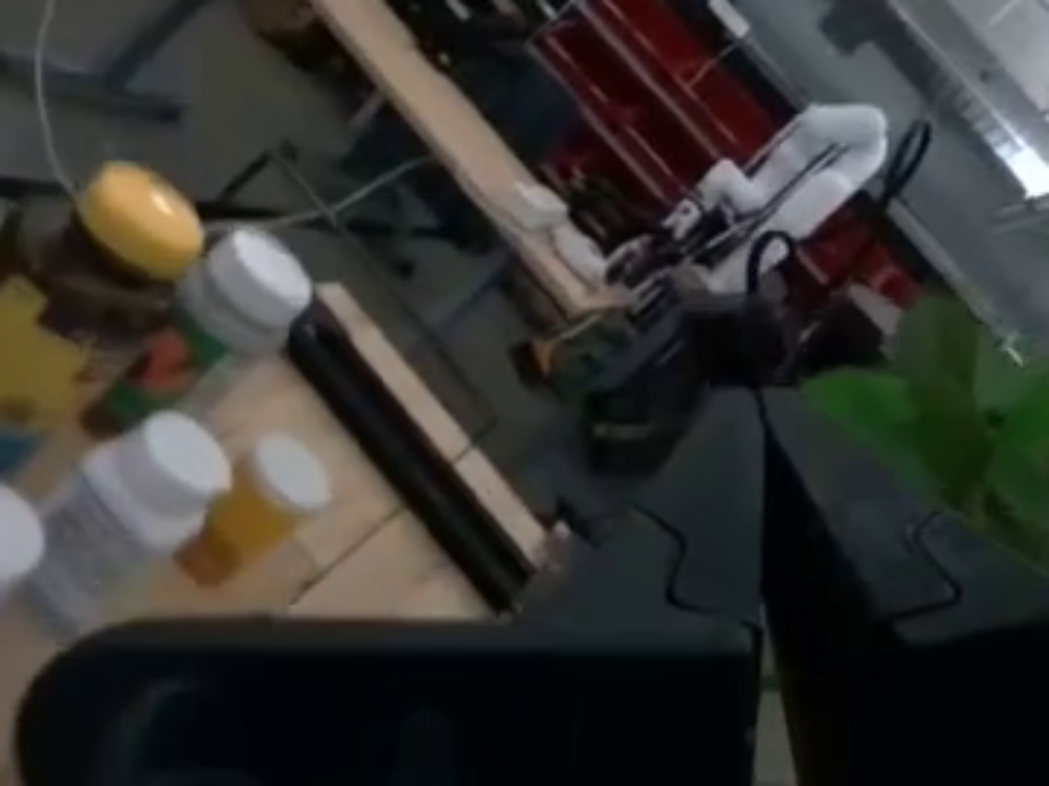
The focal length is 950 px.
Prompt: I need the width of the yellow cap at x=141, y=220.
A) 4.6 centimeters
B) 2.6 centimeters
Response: A

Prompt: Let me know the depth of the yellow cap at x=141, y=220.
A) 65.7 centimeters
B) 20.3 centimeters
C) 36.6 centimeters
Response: C

